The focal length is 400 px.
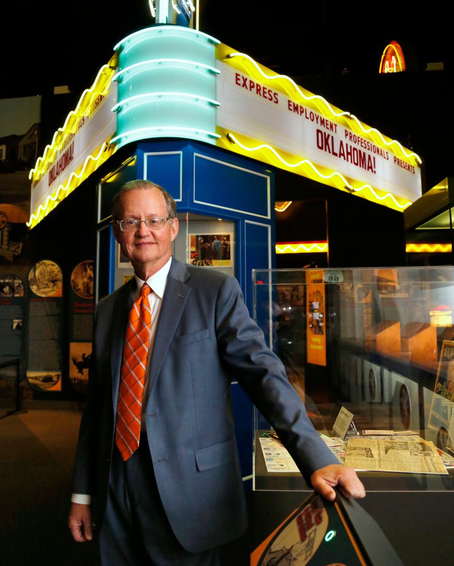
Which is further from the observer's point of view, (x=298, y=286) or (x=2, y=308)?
(x=2, y=308)

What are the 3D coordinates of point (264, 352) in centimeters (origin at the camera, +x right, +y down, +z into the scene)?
(12, 23, 133)

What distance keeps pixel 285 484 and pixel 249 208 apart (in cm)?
318

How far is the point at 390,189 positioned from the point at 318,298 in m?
4.61

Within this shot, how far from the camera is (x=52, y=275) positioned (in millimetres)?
7359

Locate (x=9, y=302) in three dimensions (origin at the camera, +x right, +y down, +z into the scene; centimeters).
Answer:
(-405, 37, 750)

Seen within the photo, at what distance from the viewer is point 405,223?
646cm

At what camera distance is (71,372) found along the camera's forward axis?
7.08 m

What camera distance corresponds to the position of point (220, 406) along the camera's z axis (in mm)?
1376

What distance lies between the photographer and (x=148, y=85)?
3.55 metres

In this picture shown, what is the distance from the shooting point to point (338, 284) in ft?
6.89

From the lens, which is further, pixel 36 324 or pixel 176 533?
pixel 36 324

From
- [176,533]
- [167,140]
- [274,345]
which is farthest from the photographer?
[167,140]

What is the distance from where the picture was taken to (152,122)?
358 centimetres

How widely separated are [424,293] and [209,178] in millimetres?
2627

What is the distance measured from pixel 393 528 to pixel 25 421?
243 inches

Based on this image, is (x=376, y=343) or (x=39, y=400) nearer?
(x=376, y=343)

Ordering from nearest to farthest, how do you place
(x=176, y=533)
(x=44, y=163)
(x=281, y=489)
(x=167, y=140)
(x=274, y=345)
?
(x=176, y=533)
(x=281, y=489)
(x=274, y=345)
(x=167, y=140)
(x=44, y=163)

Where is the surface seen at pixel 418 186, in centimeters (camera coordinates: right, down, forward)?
(320, -162, 672)

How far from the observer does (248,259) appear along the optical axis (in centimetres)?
446

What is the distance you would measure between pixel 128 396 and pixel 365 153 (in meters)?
5.20

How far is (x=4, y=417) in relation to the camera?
6.57 metres

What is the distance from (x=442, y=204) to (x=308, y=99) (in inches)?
77.1
